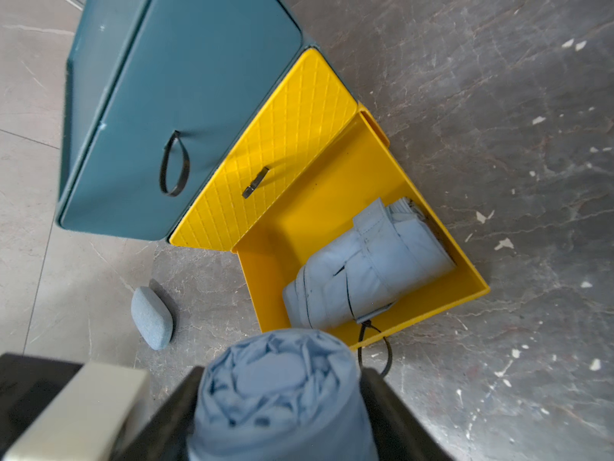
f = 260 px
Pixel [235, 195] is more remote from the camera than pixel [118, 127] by 83 mm.
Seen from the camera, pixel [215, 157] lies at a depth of 179 mm.
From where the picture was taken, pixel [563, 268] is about 190 mm away.
